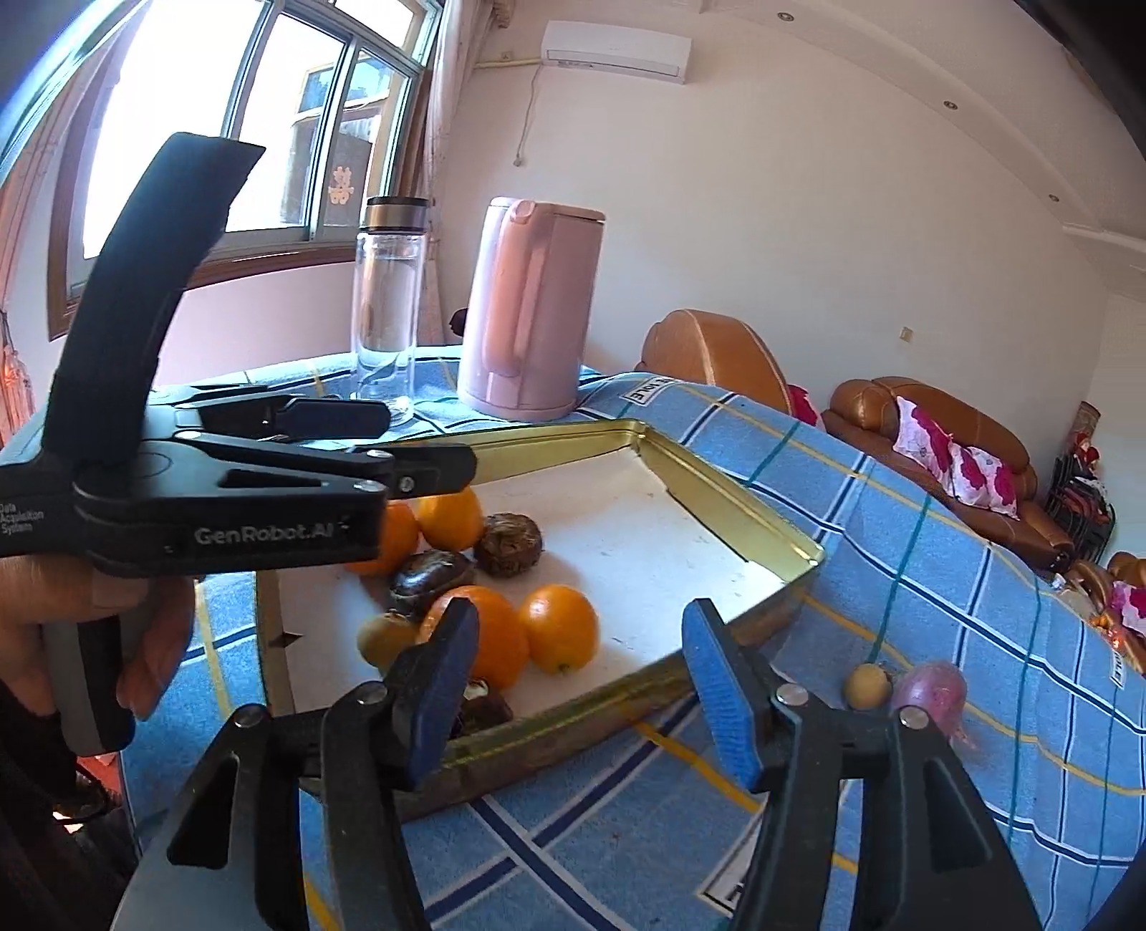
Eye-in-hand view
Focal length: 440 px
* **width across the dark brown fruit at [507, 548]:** 3.7 centimeters
